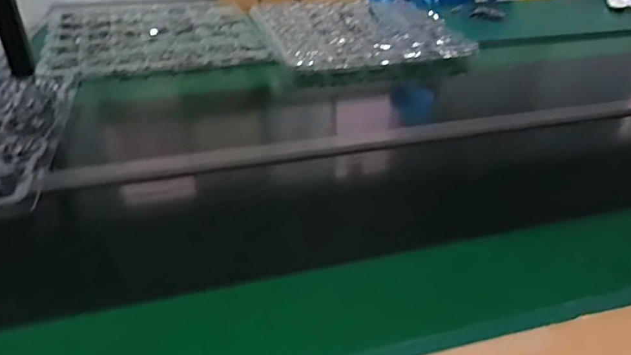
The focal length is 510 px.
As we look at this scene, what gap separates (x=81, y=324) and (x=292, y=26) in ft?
3.208

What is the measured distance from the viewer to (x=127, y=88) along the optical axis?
47.03 inches

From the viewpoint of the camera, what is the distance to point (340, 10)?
4.993ft

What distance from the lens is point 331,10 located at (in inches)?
59.93

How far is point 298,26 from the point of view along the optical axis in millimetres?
1368

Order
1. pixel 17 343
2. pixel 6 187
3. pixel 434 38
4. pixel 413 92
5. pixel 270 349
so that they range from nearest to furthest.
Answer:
1. pixel 17 343
2. pixel 270 349
3. pixel 6 187
4. pixel 434 38
5. pixel 413 92

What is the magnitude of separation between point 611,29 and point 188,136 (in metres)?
1.523

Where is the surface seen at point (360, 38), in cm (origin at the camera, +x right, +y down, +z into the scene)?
(11.9, -36.6, 131.7)

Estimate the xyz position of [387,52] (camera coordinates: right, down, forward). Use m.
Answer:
(0.176, -0.303, 1.207)

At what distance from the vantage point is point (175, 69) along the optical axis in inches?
47.23

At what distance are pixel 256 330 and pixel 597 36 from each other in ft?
6.005

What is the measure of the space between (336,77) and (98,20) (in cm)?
74.3

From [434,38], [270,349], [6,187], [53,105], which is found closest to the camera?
[270,349]

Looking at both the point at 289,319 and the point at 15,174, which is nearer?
the point at 289,319

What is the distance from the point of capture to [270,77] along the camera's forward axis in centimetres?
123.0

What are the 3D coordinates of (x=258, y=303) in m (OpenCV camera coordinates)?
(-0.073, 0.161, 0.661)

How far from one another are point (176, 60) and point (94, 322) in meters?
0.743

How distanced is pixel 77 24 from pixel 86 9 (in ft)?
0.530

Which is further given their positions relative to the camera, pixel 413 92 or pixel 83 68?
pixel 413 92

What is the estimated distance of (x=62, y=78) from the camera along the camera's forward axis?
106.8cm

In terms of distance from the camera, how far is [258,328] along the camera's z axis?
65.7 cm

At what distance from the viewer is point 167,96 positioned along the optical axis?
4.093 ft
